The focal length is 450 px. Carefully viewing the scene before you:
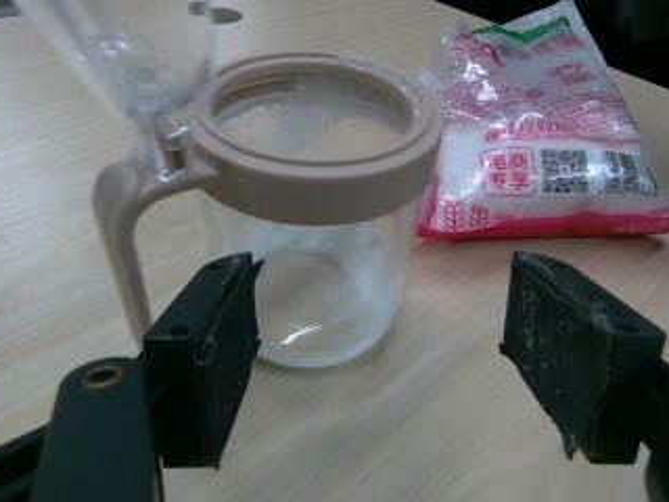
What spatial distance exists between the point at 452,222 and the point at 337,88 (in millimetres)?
85

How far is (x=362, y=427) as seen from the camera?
156 millimetres

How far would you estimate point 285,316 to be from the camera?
182mm

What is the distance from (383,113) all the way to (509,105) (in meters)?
0.102

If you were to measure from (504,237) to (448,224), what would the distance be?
4.5 cm

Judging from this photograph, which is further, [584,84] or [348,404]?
[584,84]

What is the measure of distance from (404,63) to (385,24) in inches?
4.11

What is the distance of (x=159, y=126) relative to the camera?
10.2 centimetres

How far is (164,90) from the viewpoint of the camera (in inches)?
3.82

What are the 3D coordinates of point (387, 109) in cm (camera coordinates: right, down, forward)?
(1.8, -4.8, 15.5)

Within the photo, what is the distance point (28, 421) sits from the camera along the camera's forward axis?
0.153m

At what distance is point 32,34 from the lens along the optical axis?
379 mm

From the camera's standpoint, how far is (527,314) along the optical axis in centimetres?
9.0

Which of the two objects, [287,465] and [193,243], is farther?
[193,243]

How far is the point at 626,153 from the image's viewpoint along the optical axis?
0.212 meters

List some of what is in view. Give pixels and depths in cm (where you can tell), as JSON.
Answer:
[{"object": "beige handle", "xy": [118, 241], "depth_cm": 11.4}, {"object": "jar", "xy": [323, 272]}]

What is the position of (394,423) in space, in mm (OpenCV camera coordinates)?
(21, 60, 158)
